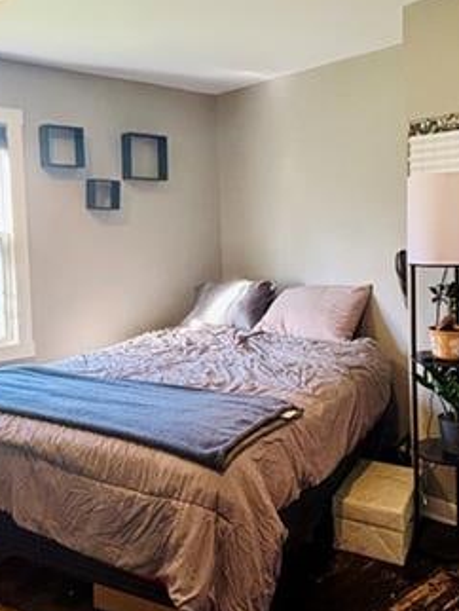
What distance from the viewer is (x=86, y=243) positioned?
4064 millimetres

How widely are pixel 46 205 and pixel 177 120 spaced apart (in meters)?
1.25

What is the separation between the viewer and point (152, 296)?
4.46 meters

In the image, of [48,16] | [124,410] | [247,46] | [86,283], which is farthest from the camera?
[86,283]

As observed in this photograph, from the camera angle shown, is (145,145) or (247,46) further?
(145,145)

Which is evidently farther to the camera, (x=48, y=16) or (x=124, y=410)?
(x=48, y=16)

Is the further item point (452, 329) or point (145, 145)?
point (145, 145)

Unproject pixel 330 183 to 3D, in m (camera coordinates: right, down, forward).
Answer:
(0.64, -0.80, 3.87)

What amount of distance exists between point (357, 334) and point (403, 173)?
961 millimetres

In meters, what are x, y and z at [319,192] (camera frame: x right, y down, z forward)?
(0.58, -0.75, 3.95)

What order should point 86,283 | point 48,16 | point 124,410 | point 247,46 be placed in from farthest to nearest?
point 86,283
point 247,46
point 48,16
point 124,410

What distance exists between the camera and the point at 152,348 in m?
3.62

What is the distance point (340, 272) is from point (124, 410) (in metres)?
2.02

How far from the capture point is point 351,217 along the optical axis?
377cm

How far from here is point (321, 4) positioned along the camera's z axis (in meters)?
2.79

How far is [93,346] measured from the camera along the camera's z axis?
417cm

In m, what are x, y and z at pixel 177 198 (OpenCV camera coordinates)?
(-0.40, -0.82, 4.52)

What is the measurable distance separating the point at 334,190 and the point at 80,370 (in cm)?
194

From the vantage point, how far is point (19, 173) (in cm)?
368

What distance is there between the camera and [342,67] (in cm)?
372

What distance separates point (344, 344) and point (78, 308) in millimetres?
1770

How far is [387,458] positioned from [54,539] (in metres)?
1.89

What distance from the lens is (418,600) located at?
2.31 meters
